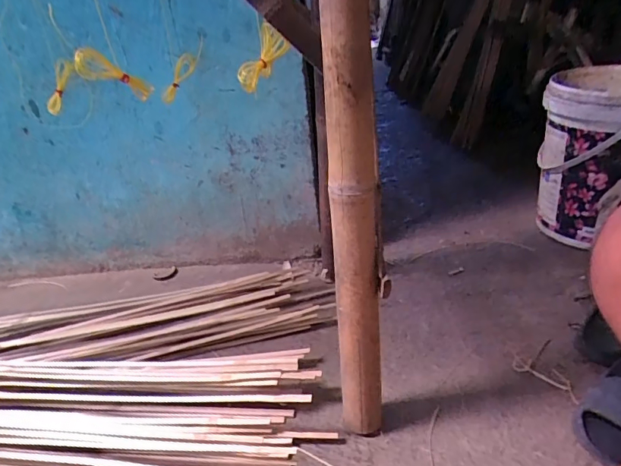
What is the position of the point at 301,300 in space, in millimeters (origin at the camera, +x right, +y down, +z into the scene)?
(-21, 151, 1005)

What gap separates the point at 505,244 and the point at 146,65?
950mm

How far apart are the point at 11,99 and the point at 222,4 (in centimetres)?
50.7

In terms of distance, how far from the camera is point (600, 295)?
1.281 feet

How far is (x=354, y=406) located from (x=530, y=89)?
5.130 ft

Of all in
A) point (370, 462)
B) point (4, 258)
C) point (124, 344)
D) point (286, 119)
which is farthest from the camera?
point (4, 258)

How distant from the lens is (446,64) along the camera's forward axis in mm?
2480

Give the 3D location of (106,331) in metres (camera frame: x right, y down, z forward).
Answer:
(-0.387, 0.187, 0.851)

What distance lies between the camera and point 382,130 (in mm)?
2164

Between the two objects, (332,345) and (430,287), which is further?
(430,287)

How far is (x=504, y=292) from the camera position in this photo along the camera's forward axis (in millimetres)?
992

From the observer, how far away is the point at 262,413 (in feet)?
2.42

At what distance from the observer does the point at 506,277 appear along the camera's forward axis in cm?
103.6

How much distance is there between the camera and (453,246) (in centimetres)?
116.9

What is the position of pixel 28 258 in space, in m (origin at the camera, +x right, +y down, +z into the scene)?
(-0.735, 0.066, 1.168)

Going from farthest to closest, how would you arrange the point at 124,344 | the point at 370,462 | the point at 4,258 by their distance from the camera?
the point at 4,258
the point at 124,344
the point at 370,462

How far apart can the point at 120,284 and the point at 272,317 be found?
1.499 ft

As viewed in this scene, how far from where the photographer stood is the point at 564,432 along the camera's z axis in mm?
681

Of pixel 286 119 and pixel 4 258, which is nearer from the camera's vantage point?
pixel 286 119

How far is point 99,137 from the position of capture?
3.225 feet

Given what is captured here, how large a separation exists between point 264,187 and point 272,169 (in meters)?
0.05

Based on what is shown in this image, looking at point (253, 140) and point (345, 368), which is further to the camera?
point (253, 140)

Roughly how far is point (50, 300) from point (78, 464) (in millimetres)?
551
